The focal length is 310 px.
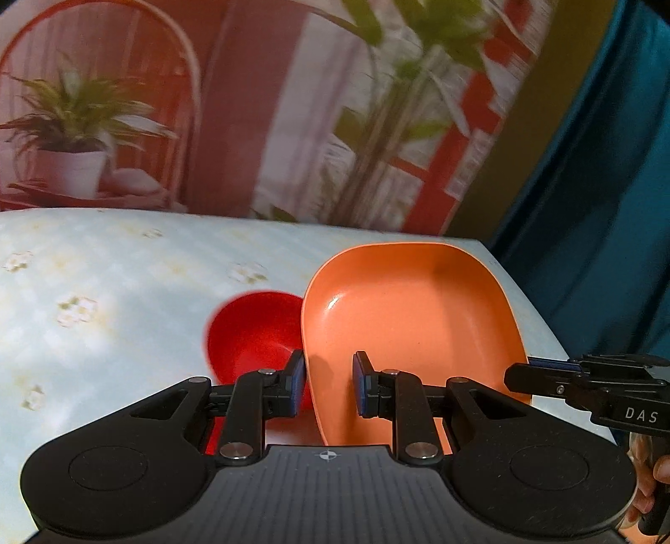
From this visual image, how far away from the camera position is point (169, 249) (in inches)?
13.48

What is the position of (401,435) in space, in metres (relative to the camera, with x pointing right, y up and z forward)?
(0.015, -0.038, 0.064)

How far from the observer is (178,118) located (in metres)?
0.361

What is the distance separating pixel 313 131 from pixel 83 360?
41.0cm

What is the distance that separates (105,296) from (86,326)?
42 millimetres

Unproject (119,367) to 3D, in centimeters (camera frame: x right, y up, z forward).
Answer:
(-19.1, -8.4, 22.1)

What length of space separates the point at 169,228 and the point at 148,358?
0.636ft

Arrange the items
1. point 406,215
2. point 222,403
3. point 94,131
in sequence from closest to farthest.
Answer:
point 222,403
point 94,131
point 406,215

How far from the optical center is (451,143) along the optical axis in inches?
18.28

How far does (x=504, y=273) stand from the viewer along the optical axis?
568 mm

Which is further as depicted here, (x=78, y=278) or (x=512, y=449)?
(x=78, y=278)

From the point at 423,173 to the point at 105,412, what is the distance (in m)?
0.539

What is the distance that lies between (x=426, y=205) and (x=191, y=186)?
404 mm

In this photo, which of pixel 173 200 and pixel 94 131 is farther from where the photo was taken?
pixel 173 200

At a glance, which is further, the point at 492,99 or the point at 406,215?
the point at 406,215

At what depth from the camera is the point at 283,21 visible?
0.299 metres

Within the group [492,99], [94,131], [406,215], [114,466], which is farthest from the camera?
[406,215]

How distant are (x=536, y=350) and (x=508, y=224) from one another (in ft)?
1.129

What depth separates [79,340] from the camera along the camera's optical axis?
21.9 cm

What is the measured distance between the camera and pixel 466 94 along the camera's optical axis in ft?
1.322

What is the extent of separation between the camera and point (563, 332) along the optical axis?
1.556 ft

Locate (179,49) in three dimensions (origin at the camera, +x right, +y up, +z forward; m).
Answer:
(-0.198, 0.287, 0.289)

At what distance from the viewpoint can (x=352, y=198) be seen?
1.691ft
